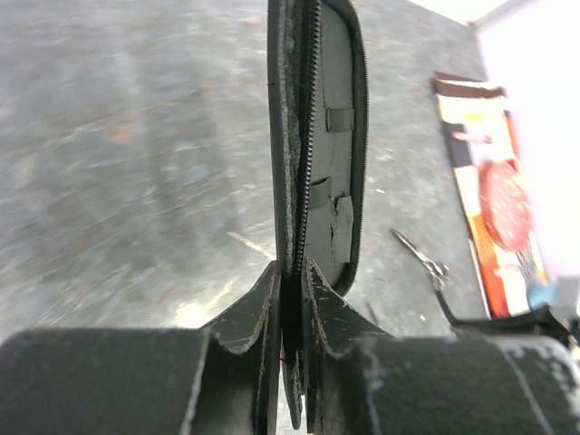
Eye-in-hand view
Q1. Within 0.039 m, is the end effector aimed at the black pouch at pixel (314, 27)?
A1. no

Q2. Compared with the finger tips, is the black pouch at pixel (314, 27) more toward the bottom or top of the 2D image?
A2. top

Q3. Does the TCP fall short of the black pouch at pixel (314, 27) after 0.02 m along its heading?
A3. yes

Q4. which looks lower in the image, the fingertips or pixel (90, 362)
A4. pixel (90, 362)

